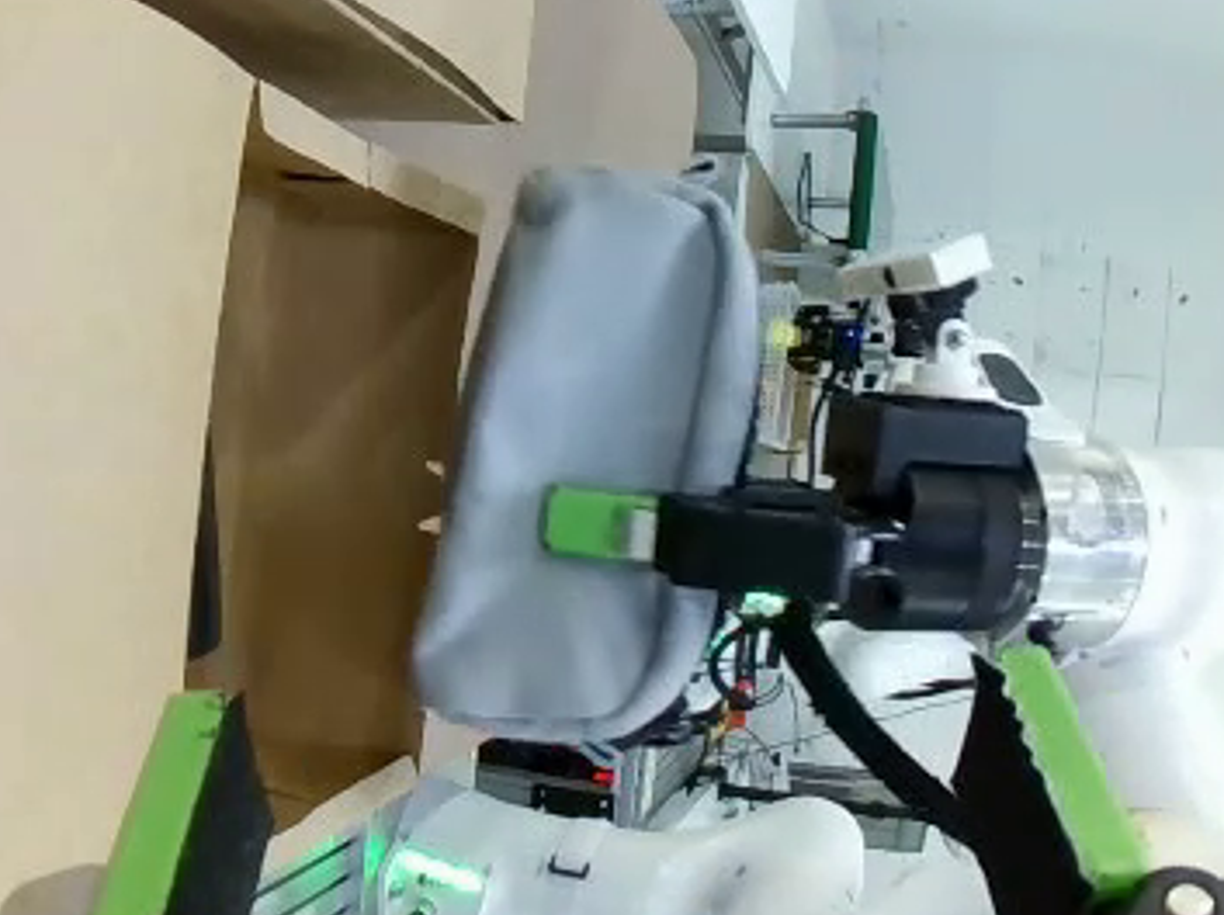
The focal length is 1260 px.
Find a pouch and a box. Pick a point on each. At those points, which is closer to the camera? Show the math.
Pouch: at (587, 403), depth ≈ 42.2 cm
Box: at (327, 538), depth ≈ 52.5 cm
Compare the depths: 42.2 < 52.5
Closer to the camera: pouch
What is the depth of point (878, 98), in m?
3.481
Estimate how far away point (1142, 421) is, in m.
3.166
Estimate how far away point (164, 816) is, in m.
0.109
